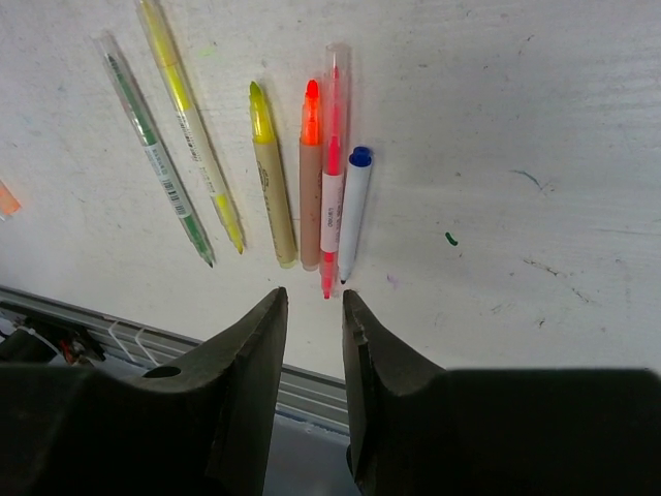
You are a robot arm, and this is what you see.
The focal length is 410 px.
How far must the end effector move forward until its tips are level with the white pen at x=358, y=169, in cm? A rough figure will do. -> 6 cm
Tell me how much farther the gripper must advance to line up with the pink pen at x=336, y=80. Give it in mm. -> 71 mm
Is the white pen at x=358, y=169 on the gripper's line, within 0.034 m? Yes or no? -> yes
